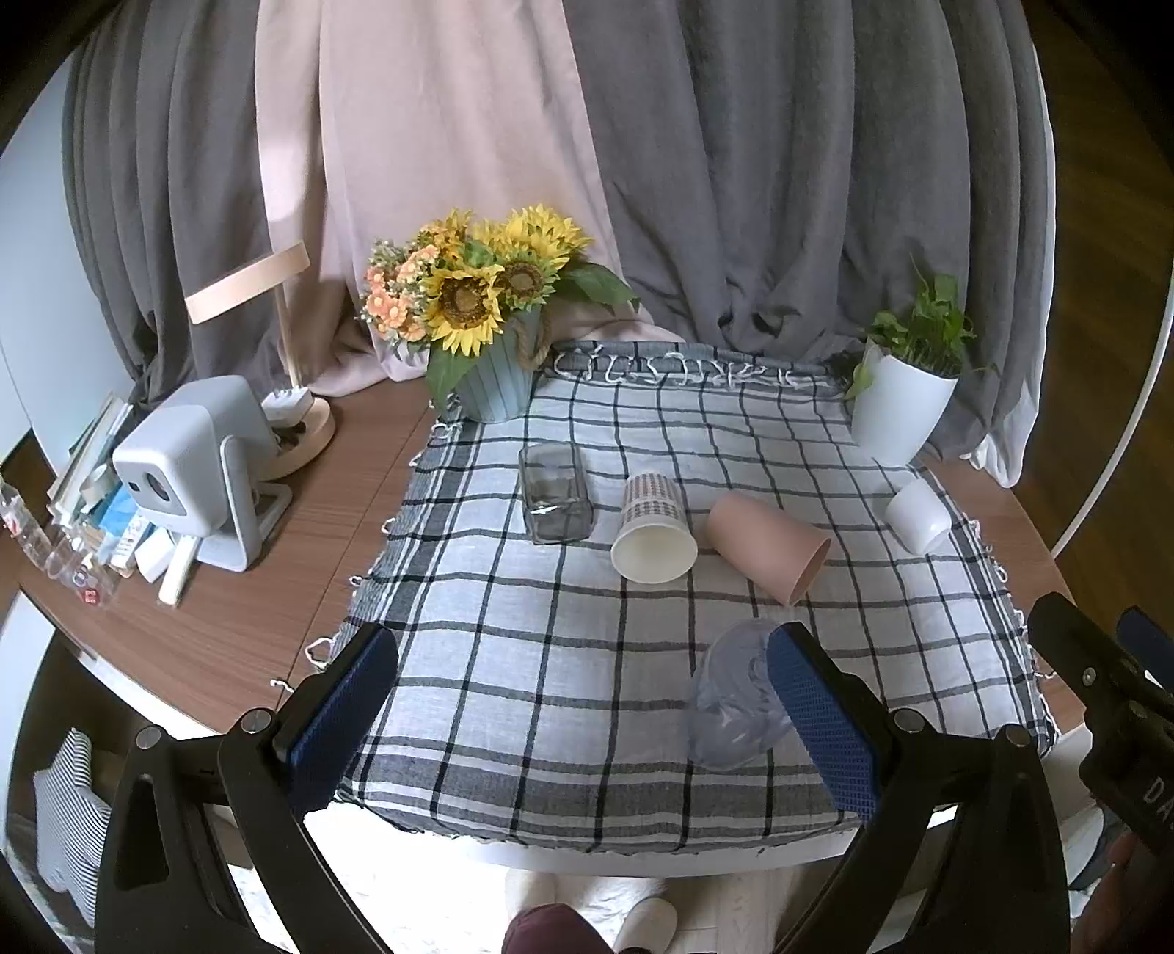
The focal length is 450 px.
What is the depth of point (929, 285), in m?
0.43
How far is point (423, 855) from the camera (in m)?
0.25
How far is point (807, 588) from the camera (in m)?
0.38
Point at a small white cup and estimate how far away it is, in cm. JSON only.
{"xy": [917, 514], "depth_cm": 38.7}
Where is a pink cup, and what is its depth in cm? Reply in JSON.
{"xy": [767, 544], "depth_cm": 36.0}
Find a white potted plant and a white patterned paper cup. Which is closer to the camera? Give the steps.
White potted plant: at (906, 390), depth ≈ 44.1 cm
White patterned paper cup: at (653, 529), depth ≈ 37.2 cm
Compare the depths: 37.2 < 44.1
Answer: white patterned paper cup
